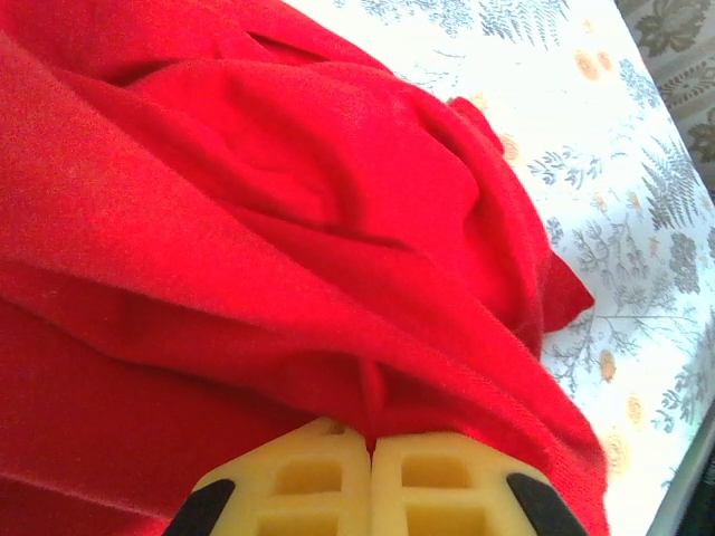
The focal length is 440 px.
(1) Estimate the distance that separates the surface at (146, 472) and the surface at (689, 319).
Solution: roughly 436 mm
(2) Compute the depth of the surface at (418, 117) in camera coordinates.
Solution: roughly 154 mm
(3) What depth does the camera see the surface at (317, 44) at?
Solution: roughly 203 mm
